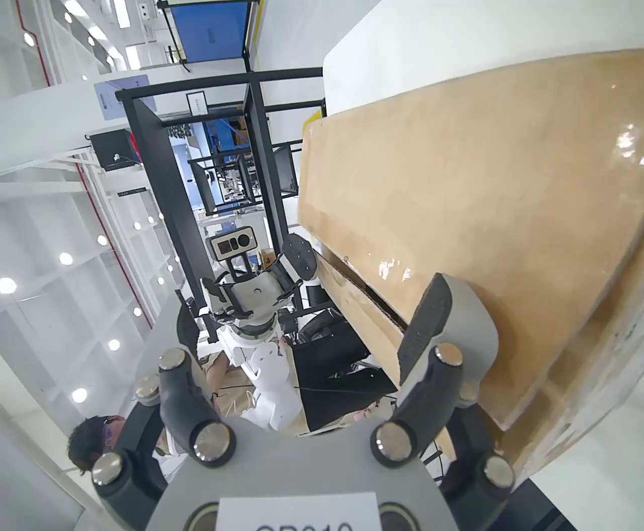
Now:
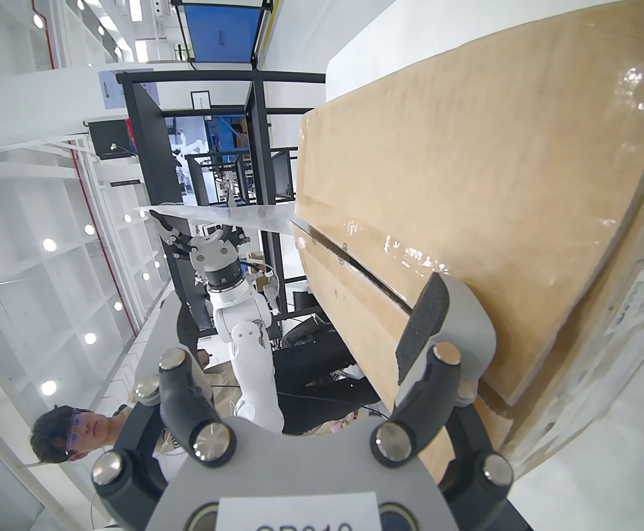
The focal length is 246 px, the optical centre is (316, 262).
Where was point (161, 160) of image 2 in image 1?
[166, 169]
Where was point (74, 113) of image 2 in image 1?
[73, 127]
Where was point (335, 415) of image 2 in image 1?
[357, 406]
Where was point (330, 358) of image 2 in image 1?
[349, 350]
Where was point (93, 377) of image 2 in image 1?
[121, 381]
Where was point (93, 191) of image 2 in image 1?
[102, 202]
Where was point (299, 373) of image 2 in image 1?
[319, 367]
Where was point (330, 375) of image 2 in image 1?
[350, 367]
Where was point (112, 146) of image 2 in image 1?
[116, 156]
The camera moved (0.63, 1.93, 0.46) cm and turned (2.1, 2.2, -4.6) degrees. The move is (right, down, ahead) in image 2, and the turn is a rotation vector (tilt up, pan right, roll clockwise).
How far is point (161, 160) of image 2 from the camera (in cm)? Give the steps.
Same point in image 1: (166, 169)
Lens distortion: small
Without the rotation = (166, 169) rotated by (-2.1, -2.2, 4.6) degrees = (163, 165)
Disparity in y = 165 - 160 = 5 px, too small to triangulate
Depth by eye ~ 73.9 cm
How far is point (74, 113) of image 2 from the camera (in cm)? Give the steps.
Same point in image 1: (73, 127)
Lens distortion: too large to triangulate
Depth by eye ~ 263.7 cm
